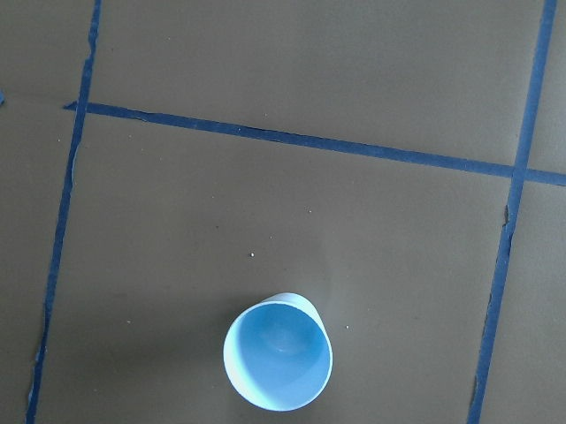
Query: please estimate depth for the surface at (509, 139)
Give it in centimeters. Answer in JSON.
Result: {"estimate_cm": 34.1}
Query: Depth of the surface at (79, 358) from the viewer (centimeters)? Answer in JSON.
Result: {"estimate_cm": 38.2}
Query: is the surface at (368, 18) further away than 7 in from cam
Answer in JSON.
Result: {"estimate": true}
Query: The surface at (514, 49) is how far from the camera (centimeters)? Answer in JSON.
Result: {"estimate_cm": 34.0}
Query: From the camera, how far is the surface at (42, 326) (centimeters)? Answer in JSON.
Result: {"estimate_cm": 38.6}
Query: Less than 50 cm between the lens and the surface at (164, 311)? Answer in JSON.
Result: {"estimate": true}
